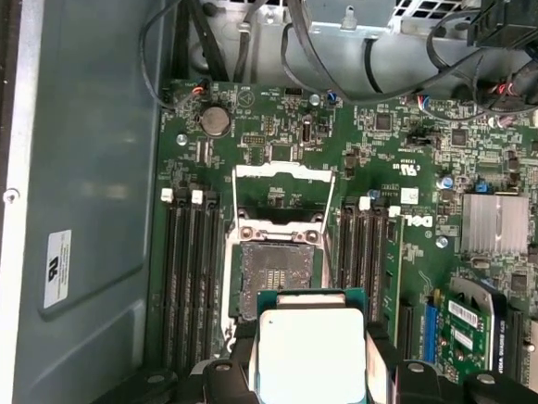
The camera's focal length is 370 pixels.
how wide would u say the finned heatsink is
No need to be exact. 46 mm
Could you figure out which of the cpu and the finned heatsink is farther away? the finned heatsink
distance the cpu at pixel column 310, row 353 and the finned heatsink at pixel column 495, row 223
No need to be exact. 186 mm
